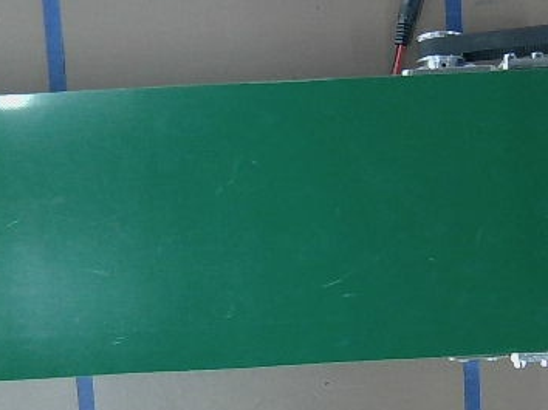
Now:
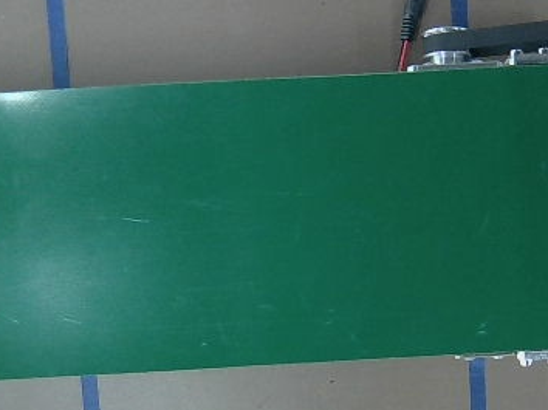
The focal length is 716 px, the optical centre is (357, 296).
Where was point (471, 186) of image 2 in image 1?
[465, 189]
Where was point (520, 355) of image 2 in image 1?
[514, 356]
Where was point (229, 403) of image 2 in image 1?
[225, 405]
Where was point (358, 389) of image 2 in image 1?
[353, 391]
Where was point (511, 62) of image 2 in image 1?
[505, 67]
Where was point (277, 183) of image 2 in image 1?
[273, 186]
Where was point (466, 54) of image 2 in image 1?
[460, 59]
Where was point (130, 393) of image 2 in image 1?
[126, 396]
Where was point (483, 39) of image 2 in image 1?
[477, 43]
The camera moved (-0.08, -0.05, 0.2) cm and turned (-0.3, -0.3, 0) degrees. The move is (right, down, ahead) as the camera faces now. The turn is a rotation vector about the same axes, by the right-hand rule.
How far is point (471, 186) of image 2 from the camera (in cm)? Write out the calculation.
In image 1: (465, 189)
Lens distortion: small
Corrected for the turn = (465, 189) rotated by (0.3, 0.3, 0) degrees = (469, 185)
Disparity in x = 469 - 471 = -2 px, too small to triangulate
Depth by eye ≈ 38.0 cm
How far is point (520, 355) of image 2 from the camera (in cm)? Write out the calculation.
In image 1: (514, 356)
Lens distortion: small
Corrected for the turn = (514, 356) rotated by (0.3, 0.3, 0) degrees = (518, 352)
Disparity in y = 352 - 355 = -3 px, too small to triangulate
Depth by eye ≈ 39.1 cm
